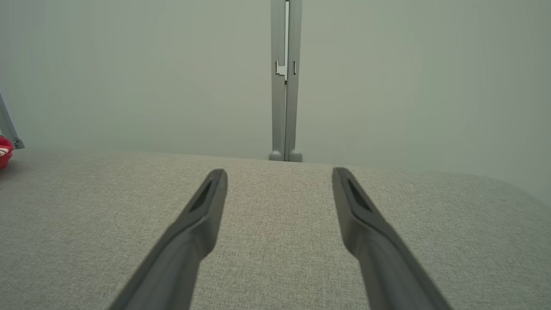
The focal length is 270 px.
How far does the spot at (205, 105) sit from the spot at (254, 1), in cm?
29.6 cm.
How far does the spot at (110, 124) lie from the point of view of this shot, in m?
0.823 m.
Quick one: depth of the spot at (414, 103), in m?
0.690 m.
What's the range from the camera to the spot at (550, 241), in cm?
29.8 cm.
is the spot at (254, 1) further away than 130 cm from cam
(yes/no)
No.
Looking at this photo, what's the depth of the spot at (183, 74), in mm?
729 mm.
